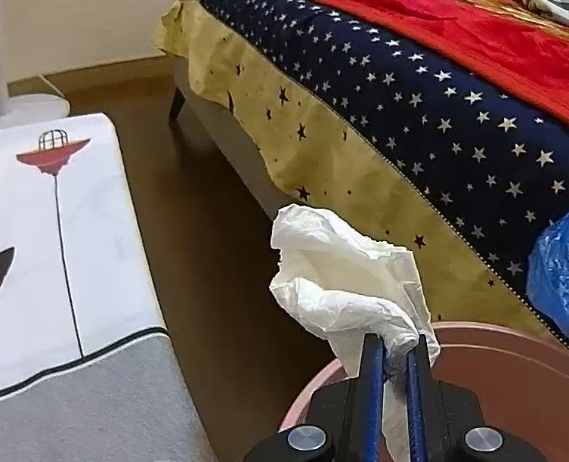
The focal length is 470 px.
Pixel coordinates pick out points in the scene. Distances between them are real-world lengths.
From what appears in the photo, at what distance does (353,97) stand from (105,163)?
240 mm

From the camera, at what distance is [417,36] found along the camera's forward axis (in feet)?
1.270

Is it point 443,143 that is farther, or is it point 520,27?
point 520,27

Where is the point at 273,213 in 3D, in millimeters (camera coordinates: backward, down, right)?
(-679, -25, -17)

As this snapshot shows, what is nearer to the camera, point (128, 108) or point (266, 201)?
point (266, 201)

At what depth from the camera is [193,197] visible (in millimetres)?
1017

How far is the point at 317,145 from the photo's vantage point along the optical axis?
0.500 metres

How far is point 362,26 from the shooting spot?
44.3 centimetres

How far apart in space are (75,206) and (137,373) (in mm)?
173

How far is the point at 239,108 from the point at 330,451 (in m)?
0.691

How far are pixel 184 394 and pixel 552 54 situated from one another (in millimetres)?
404

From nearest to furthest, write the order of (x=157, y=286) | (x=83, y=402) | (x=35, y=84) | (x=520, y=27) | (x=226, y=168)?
1. (x=83, y=402)
2. (x=520, y=27)
3. (x=157, y=286)
4. (x=226, y=168)
5. (x=35, y=84)

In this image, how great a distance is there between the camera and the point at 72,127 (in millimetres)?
443

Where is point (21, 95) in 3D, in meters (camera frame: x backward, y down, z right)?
(-1.248, -0.404, -0.846)

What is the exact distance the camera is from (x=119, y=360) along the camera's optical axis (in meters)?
0.243

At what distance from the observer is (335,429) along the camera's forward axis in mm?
85

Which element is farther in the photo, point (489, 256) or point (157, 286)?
point (157, 286)

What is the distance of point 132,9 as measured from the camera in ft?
4.398

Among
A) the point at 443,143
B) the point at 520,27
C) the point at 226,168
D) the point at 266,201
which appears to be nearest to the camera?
the point at 443,143

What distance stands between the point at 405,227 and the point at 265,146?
0.300 m

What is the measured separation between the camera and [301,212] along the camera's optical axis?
0.150 meters

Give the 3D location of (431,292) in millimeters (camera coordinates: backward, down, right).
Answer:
(-380, 53, 124)

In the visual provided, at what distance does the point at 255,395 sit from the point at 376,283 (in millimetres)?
568
